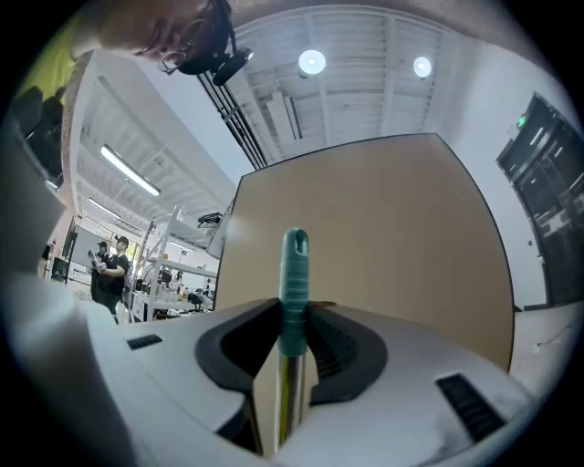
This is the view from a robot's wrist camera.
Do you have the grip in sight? Yes
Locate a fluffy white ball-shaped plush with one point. I can't find the fluffy white ball-shaped plush in this picture.
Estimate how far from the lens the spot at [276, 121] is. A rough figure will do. 3.3m from the camera.
